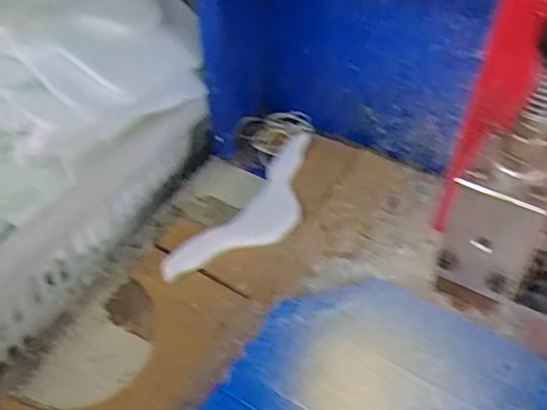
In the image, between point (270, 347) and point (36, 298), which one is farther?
point (36, 298)

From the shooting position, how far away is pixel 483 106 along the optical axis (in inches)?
9.33

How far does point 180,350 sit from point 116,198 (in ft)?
0.586

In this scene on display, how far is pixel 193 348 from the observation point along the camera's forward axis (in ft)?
1.758

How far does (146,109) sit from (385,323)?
32.6cm

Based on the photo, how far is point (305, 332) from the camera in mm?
523

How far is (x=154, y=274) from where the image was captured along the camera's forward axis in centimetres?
55.7

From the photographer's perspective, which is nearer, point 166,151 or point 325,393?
point 325,393

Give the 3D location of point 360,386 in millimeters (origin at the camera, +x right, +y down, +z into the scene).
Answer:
(75, 157, 488)

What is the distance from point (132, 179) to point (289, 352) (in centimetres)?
25.2

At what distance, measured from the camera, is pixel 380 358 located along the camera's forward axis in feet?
1.657

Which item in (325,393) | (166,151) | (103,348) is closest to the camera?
(325,393)

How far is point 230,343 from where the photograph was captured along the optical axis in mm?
515

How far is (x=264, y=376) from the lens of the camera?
0.498 m

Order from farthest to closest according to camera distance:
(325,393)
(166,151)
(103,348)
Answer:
(166,151) > (103,348) > (325,393)

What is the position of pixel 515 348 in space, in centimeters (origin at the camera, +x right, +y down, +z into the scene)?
(22.2, 13.2, 52.7)

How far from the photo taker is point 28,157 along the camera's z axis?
56.8 centimetres

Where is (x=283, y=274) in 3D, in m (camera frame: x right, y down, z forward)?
(0.010, 0.074, 0.598)

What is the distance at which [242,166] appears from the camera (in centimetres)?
68.1

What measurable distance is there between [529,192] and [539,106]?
0.034 meters

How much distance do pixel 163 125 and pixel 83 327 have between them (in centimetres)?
23.1

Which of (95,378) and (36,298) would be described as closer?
(95,378)

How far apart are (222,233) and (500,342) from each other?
0.289 meters
